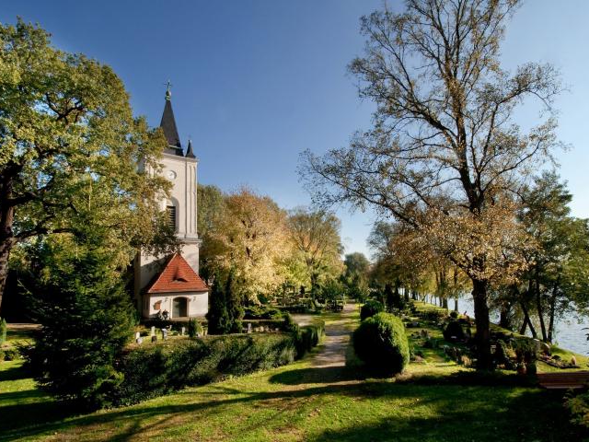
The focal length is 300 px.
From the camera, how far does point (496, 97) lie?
1134 cm

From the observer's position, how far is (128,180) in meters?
18.0

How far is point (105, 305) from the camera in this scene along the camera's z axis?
9258 millimetres

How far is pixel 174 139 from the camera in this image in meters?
30.8

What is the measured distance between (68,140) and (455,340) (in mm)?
26755

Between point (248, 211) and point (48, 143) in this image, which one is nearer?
point (48, 143)

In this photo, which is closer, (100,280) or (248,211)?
(100,280)

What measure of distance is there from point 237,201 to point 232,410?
23286 millimetres

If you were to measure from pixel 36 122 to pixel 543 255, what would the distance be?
33128 millimetres

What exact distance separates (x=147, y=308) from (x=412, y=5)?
2665 cm

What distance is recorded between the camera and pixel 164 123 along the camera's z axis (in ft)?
101

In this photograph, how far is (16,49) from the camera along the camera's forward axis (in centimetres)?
1608

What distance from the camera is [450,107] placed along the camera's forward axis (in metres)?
11.9

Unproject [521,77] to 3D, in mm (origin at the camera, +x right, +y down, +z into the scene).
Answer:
(8446, -5323, 11032)

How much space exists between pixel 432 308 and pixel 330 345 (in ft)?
93.7

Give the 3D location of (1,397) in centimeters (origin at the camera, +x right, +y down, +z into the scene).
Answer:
(-969, 583, 1034)

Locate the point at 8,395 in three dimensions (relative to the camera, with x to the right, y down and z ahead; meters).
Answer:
(-9.64, 5.89, 10.55)

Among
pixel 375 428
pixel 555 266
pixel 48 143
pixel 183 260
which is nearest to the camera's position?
pixel 375 428

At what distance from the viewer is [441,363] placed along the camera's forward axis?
47.9ft

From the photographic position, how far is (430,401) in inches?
346

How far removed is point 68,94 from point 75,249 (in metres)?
11.9

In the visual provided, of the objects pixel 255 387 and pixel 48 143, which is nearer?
pixel 255 387

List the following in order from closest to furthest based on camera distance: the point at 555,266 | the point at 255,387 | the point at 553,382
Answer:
the point at 553,382
the point at 255,387
the point at 555,266
